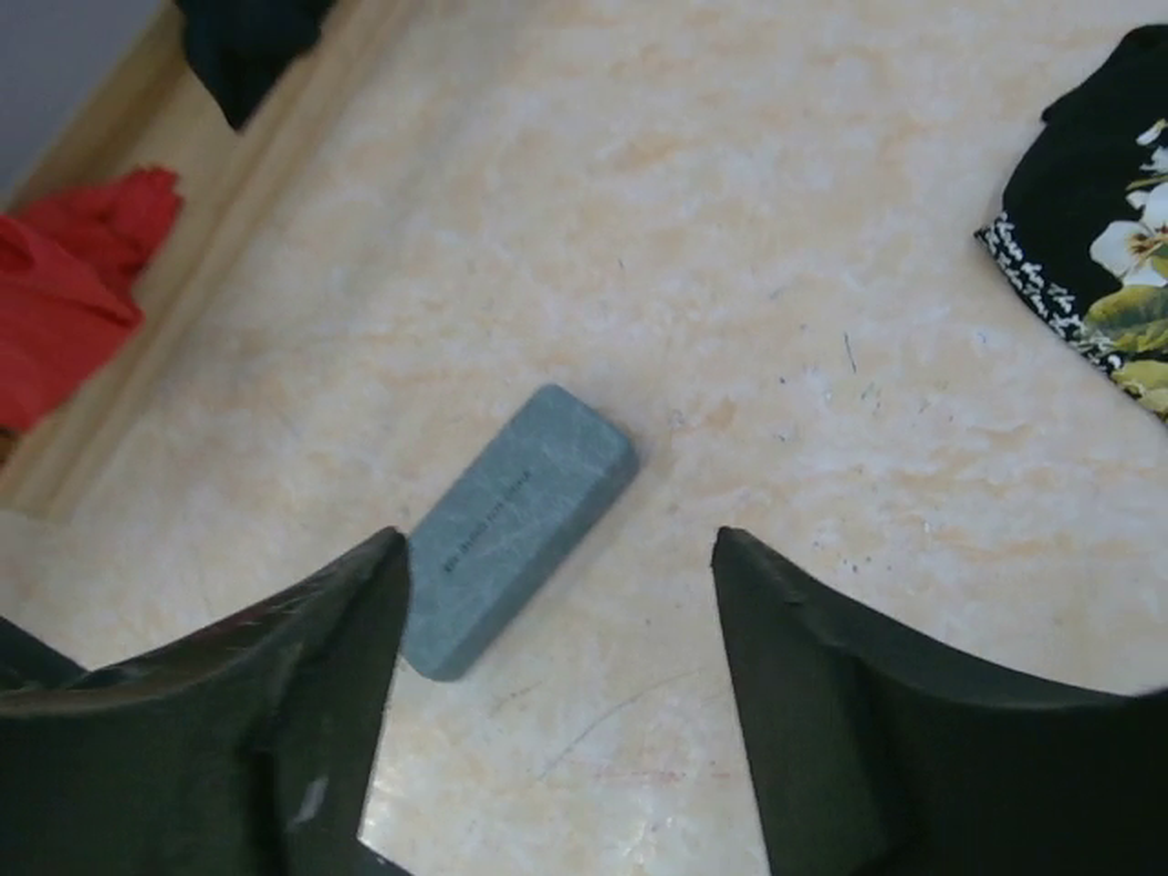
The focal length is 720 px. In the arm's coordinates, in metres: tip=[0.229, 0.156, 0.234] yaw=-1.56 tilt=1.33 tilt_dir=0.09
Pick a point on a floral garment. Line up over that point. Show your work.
Floral garment: pixel (1077, 238)
Going straight down, the gripper lands at: (704, 680)
Error right in the image ≈ 0.202 m
Error up in the image ≈ 0.197 m
Image right, in the arm's axes = (cos(yaw), sin(yaw)) = (cos(-1.56), sin(-1.56)) = (0.011, -1.000)
Image up, in the arm's axes = (-sin(yaw), cos(yaw)) = (1.000, 0.011)
Move = error right × image right + error up × image up = 0.202 × (0.011, -1.000) + 0.197 × (1.000, 0.011) = (0.199, -0.200) m
New position = tip + move = (0.229, 0.156) + (0.199, -0.200) = (0.428, -0.044) m
Distance to move = √(0.199² + (-0.200)²) = 0.282 m
Lined up before the move (within 0.02 m)? 0.282 ≥ 0.02, so no
